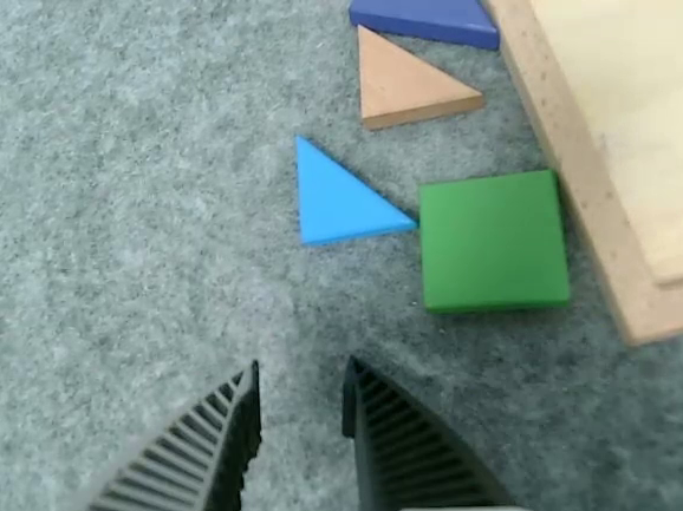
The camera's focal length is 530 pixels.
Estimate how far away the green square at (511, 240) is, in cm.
12.1
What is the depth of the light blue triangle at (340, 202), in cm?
13.9
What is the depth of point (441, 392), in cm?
12.8
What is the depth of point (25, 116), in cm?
18.6
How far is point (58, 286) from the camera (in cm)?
16.7
